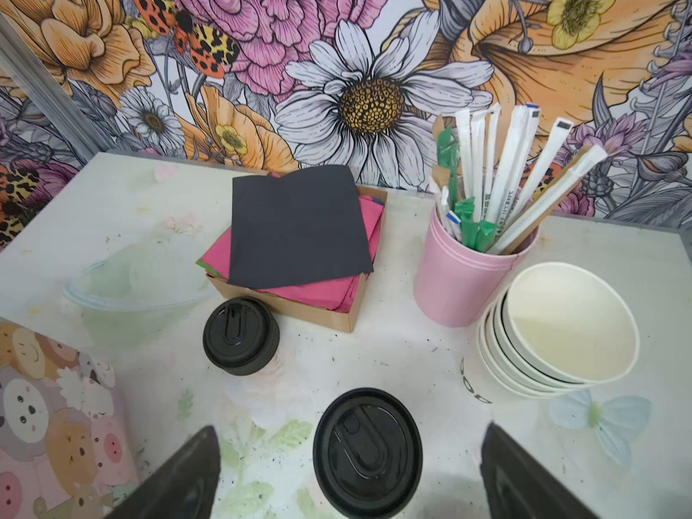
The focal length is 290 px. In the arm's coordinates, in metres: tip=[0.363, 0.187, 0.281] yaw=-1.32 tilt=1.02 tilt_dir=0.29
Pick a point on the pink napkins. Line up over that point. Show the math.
Pink napkins: pixel (315, 291)
Where the gripper would land: (363, 454)
Gap right in the image ≈ -0.063 m
Gap up in the image ≈ 0.176 m
Image right, in the arm's axes = (cos(yaw), sin(yaw)) = (cos(-1.32), sin(-1.32)) = (0.248, -0.969)
Image up, in the arm's axes = (-sin(yaw), cos(yaw)) = (0.969, 0.248)
Move = gap right × image right + gap up × image up = -0.063 × (0.248, -0.969) + 0.176 × (0.969, 0.248) = (0.155, 0.105) m
New position = tip + move = (0.363, 0.187) + (0.155, 0.105) = (0.518, 0.292) m
Length of the move = √(0.155² + 0.105²) = 0.187 m
Lined up already (within 0.02 m)? 0.187 ≥ 0.02, so no
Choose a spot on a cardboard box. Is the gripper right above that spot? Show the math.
Cardboard box: pixel (337, 316)
Where the gripper would land: (363, 454)
Gap right in the image ≈ -0.032 m
Gap up in the image ≈ 0.140 m
Image right, in the arm's axes = (cos(yaw), sin(yaw)) = (cos(-1.32), sin(-1.32)) = (0.248, -0.969)
Image up, in the arm's axes = (-sin(yaw), cos(yaw)) = (0.969, 0.248)
Move = gap right × image right + gap up × image up = -0.032 × (0.248, -0.969) + 0.140 × (0.969, 0.248) = (0.128, 0.066) m
New position = tip + move = (0.363, 0.187) + (0.128, 0.066) = (0.491, 0.253) m
Length of the move = √(0.128² + 0.066²) = 0.144 m
Lined up (within 0.02 m)? 0.144 ≥ 0.02, so no
